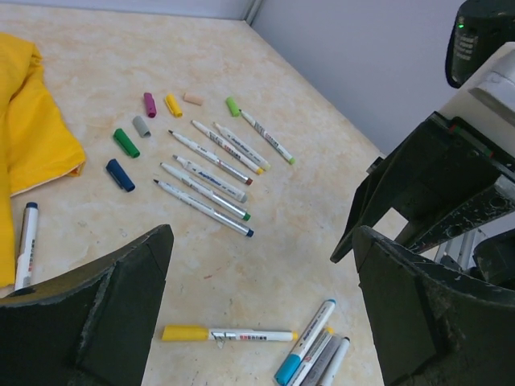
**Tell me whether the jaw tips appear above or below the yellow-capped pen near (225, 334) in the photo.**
Above.

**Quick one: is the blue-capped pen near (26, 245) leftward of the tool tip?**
Yep.

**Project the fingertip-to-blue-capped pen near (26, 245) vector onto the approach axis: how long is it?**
5 cm.

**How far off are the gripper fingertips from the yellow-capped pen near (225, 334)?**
19 cm.

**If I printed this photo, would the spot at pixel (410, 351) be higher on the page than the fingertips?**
Nope.

